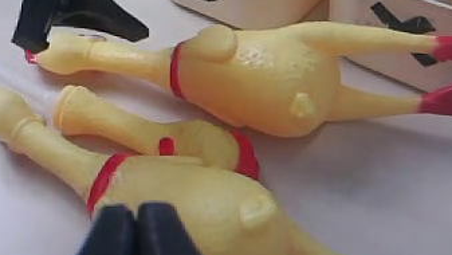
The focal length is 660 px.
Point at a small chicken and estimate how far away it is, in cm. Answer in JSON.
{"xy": [270, 82], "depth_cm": 46.4}
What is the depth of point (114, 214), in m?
0.110
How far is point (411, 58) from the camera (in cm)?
52.2
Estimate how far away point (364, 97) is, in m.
0.503
